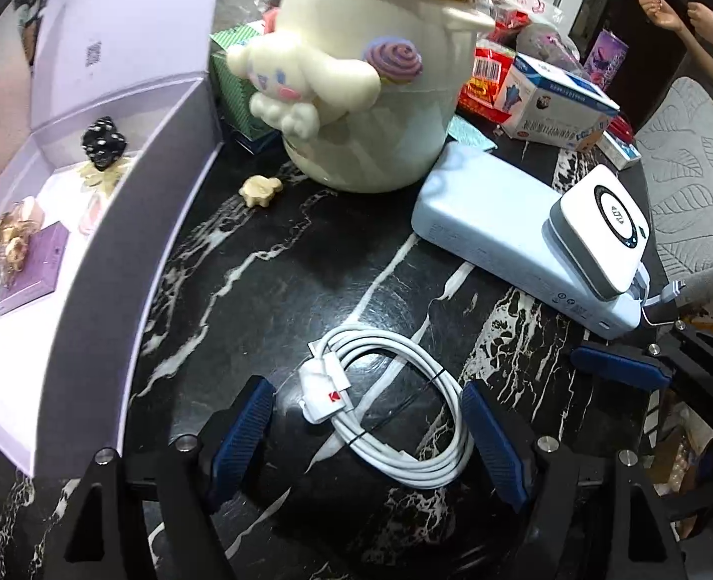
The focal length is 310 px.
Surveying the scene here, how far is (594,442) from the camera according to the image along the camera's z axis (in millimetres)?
117

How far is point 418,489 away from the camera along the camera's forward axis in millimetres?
108

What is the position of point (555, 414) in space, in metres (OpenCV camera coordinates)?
(0.103, 0.063, 0.125)

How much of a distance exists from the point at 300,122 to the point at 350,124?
22 millimetres

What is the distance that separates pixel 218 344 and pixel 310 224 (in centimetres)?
7.9

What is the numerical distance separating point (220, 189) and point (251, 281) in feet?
0.24

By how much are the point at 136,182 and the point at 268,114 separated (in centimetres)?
6.7

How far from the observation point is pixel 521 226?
13.9 cm

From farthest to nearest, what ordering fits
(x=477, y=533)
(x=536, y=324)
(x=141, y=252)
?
(x=536, y=324), (x=141, y=252), (x=477, y=533)

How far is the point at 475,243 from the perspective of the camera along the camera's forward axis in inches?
5.65

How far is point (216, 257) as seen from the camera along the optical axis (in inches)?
5.93

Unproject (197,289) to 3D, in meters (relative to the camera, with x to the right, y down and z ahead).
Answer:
(-0.081, -0.001, 0.142)

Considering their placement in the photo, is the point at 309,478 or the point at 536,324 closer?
the point at 309,478

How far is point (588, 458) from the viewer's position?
0.205 ft

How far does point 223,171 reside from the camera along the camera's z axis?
0.588ft

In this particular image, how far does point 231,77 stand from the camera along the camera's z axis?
137mm

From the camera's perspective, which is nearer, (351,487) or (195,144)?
(351,487)

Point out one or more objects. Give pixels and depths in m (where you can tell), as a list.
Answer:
- black marble tabletop (276,281): 0.147 m
- open lilac gift box (95,271)
- coiled white charging cable (395,406)
- cream cartoon-dog kettle (365,91): 0.080 m
